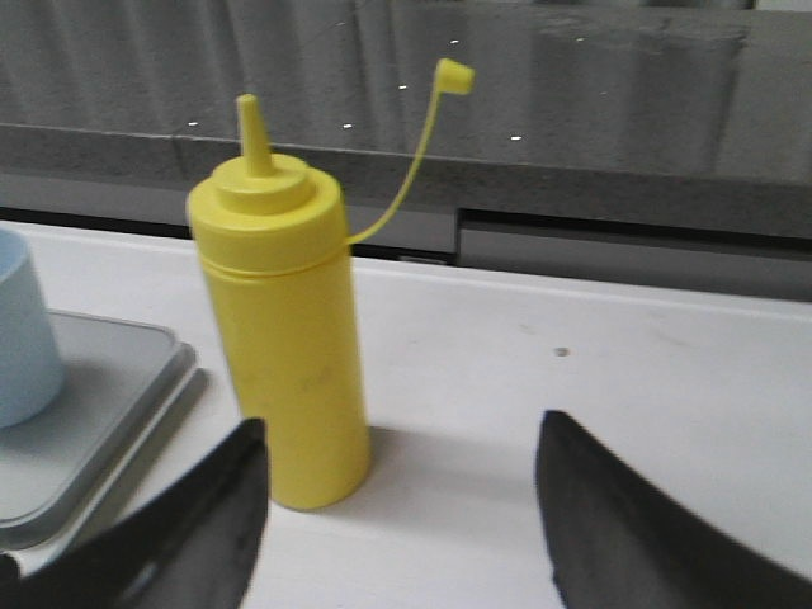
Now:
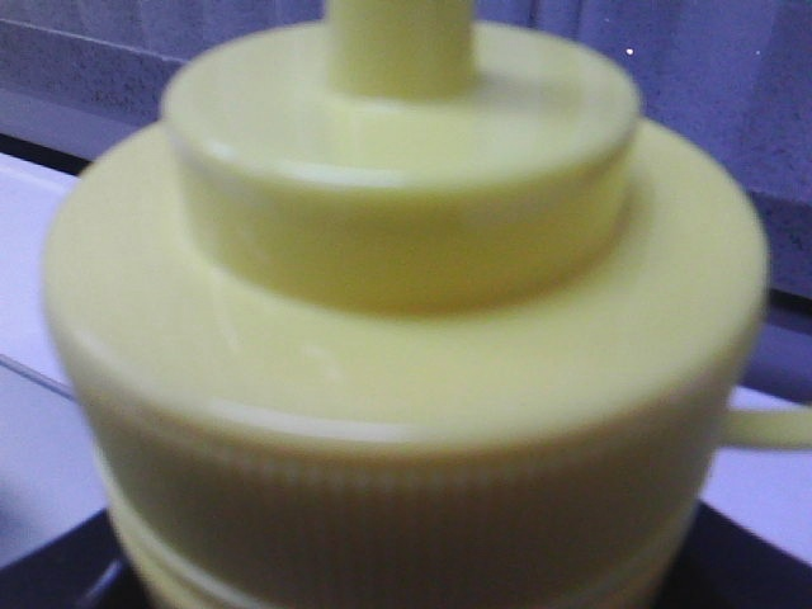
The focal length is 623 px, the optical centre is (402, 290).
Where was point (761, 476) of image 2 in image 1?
[495, 308]
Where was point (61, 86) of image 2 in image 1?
[30, 163]
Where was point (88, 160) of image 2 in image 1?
[51, 213]
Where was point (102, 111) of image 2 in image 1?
[63, 175]
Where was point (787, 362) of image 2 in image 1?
[511, 252]
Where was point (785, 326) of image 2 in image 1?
[504, 232]
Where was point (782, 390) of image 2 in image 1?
[514, 269]
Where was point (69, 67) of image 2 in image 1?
[36, 149]
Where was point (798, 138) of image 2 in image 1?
[495, 129]
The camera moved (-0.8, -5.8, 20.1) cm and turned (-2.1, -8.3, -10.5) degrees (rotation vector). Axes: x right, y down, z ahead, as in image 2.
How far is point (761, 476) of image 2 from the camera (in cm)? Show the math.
In image 1: (495, 308)
Lens distortion: small
With the camera's turn undone = (495, 308) rotated by (2.1, 8.3, 10.5) degrees = (586, 311)
Shift in x = 586 - 761 = -175 px
Pixels from centre = 586 - 402 = 184 px
Depth = (focal length * move right - pixels from centre * move ahead) / shift = (623 * (-0.8) - 184 * 20.1) / (-175) = (-498.4 - 3698.4) / (-175) = -4196.8 / (-175) = 24.0 cm
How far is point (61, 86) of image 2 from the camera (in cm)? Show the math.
In image 1: (30, 163)
Lens distortion: small
With the camera's turn undone = (30, 163) rotated by (2.1, 8.3, 10.5) degrees = (169, 95)
Shift in x = 169 - 61 = 108 px
Pixels from centre = 169 - 402 = -233 px
Depth = (focal length * move right - pixels from centre * move ahead) / shift = (623 * (-0.8) - (-233) * 20.1) / 108 = (-498.4 - (-4683.3)) / 108 = 4184.9 / 108 = 38.7 cm
